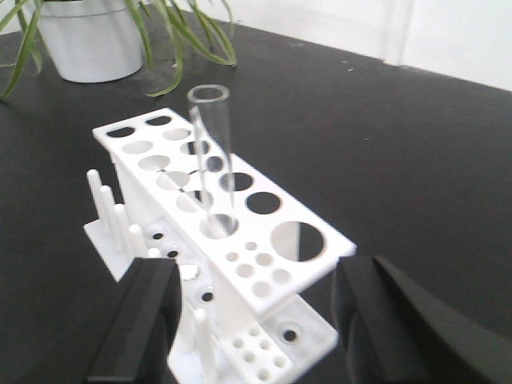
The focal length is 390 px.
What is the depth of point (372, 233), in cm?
36.7
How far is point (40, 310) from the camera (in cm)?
30.1
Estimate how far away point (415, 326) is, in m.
0.08
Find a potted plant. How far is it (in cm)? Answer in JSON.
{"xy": [93, 38], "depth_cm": 61.7}
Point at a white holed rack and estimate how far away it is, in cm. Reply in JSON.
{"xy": [248, 331], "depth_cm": 26.7}
